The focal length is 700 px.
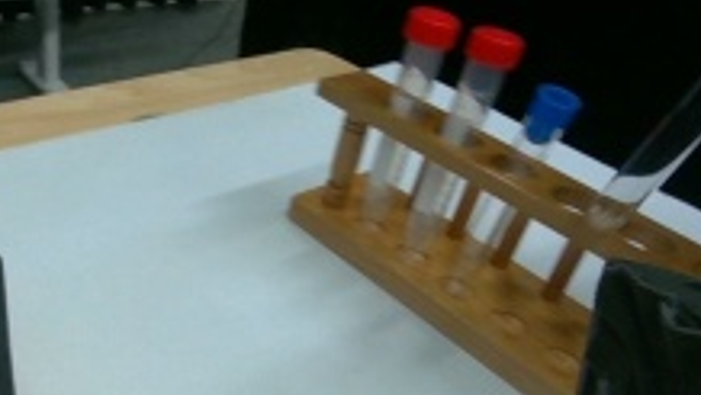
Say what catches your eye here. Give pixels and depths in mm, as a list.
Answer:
- brown wooden rack (528,261): 421 mm

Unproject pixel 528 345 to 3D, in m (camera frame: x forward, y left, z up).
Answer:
(0.333, -0.080, -0.069)

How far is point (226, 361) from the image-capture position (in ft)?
0.968

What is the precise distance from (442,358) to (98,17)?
2.249m

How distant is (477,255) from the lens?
385mm

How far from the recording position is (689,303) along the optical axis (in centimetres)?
8.3

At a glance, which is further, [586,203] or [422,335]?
[422,335]

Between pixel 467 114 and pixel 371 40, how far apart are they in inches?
41.05

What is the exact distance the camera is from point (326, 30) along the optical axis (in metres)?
1.427

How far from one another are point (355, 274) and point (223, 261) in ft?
0.230

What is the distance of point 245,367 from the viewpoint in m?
0.294

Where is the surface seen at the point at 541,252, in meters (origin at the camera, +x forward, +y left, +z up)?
(0.433, -0.110, -0.033)

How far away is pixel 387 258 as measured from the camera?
14.45 inches

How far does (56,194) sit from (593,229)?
267 mm

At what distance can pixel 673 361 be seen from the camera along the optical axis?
0.267 feet

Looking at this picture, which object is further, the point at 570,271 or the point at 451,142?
the point at 570,271

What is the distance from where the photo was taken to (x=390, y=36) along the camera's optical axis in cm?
131.1

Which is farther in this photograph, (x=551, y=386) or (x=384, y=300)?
(x=384, y=300)
